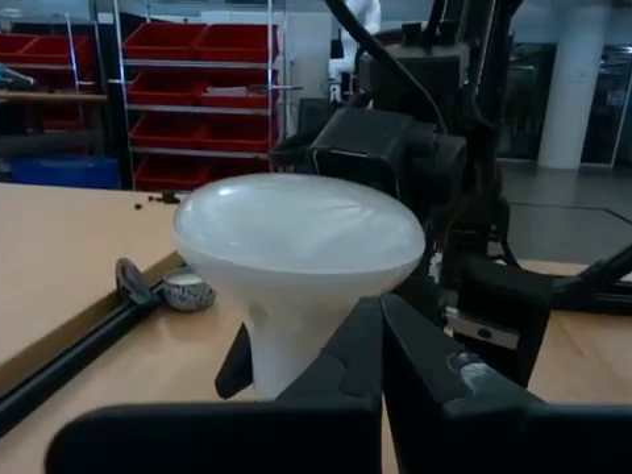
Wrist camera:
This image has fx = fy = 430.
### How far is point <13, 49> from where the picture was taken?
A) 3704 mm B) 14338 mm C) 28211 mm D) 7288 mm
A) 3704 mm

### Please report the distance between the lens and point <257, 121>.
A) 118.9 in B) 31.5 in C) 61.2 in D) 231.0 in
A) 118.9 in

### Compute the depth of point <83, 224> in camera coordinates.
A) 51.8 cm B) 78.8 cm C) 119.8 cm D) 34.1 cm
B) 78.8 cm

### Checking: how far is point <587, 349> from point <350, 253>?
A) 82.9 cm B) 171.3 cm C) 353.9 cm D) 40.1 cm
D) 40.1 cm

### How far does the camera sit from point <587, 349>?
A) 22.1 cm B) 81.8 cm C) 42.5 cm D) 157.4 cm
C) 42.5 cm

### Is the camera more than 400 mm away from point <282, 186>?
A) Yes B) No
B) No

